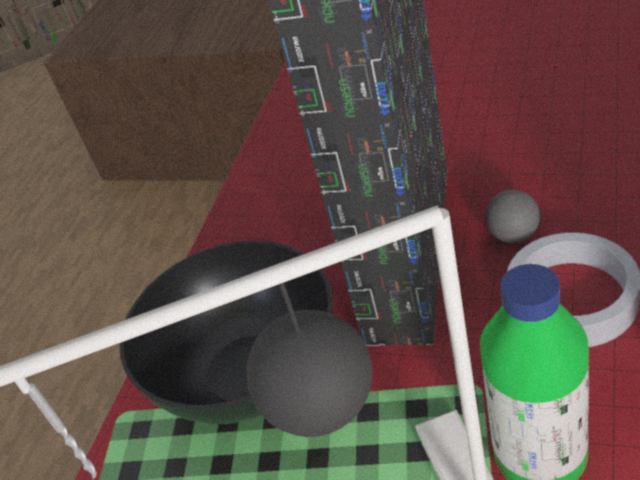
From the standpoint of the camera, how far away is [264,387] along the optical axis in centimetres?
35.4

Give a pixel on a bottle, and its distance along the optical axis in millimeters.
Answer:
(536,379), 444 millimeters

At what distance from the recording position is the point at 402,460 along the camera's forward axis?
0.56 metres

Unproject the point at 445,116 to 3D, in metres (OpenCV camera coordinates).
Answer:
(0.125, -0.123, 0.828)

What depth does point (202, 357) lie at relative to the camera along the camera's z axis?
653 mm

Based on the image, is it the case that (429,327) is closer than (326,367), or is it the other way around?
(326,367)

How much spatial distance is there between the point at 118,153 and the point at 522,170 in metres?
1.45

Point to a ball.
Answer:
(512, 216)

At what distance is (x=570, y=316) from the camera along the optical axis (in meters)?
0.45

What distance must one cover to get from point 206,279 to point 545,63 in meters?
0.43

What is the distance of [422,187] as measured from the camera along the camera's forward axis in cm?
59.7

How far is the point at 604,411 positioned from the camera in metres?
0.55

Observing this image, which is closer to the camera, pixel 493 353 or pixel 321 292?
pixel 493 353

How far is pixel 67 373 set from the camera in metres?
1.64

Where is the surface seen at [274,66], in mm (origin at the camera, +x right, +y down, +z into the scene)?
(-94, -360, 1717)

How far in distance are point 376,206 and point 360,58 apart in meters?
0.11

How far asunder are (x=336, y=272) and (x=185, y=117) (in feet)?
4.13

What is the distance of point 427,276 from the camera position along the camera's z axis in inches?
23.72

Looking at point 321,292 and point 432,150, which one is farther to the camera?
point 432,150
